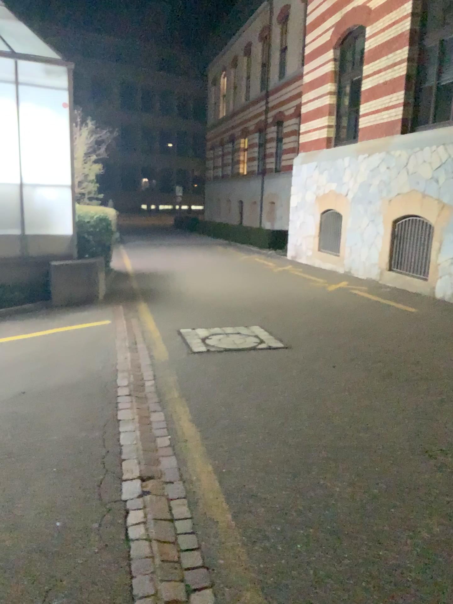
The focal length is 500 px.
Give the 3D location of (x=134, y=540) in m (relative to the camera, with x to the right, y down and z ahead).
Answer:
(-0.41, 1.11, 2.28)

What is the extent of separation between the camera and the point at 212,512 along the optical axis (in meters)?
2.53

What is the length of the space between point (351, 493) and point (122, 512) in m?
1.20

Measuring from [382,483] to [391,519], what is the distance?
323mm

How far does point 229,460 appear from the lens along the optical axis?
3.05 meters

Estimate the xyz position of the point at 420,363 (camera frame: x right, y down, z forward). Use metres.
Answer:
(1.87, 0.65, 4.85)

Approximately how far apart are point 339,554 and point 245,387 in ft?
6.89

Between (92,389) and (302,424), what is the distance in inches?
67.3

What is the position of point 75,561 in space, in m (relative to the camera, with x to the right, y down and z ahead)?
(-0.64, 1.14, 2.15)

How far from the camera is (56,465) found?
9.64 ft

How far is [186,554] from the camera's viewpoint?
7.26 feet

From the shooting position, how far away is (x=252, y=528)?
2396 mm

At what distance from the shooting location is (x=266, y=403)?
12.9 ft

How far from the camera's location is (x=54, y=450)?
3104 millimetres

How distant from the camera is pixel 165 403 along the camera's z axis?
389 centimetres

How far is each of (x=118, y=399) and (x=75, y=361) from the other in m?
1.09

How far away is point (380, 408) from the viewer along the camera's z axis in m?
3.83
